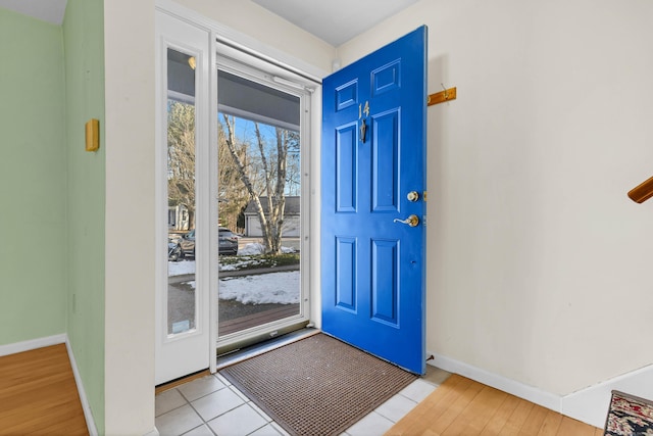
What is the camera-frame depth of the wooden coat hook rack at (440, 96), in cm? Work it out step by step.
Edge pixels: (427, 100), (456, 92)
Physical span across the view ≈ 19.8 cm
Span in the image = √((456 - 427)² + (100 - 92)²) = 30 px
Focal length ≈ 300 px
Depth = focal length · physical span / span in the image = 300 · 19.8 / 30 = 198.0 cm
